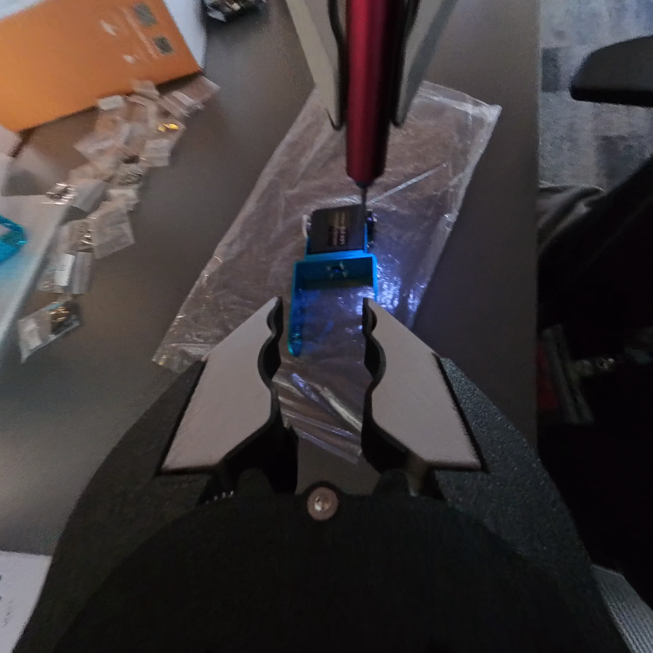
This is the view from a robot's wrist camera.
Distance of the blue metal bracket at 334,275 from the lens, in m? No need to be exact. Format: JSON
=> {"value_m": 0.20}
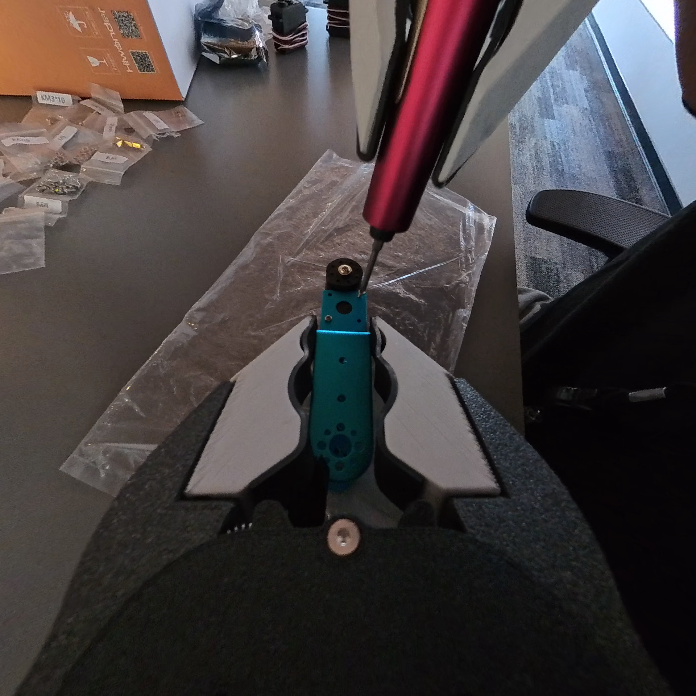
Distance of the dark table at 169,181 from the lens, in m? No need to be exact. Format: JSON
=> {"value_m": 0.25}
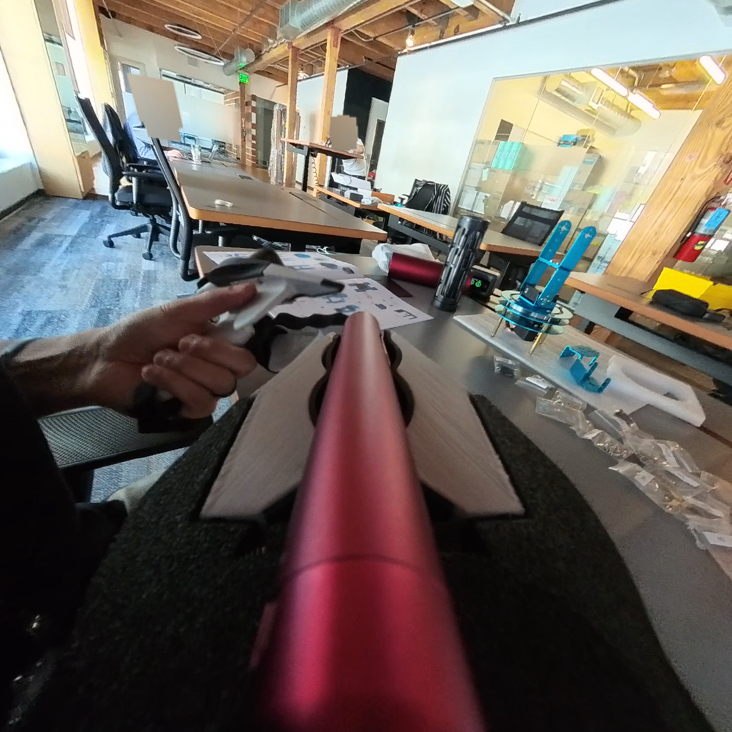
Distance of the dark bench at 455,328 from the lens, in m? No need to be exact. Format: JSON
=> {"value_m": 0.58}
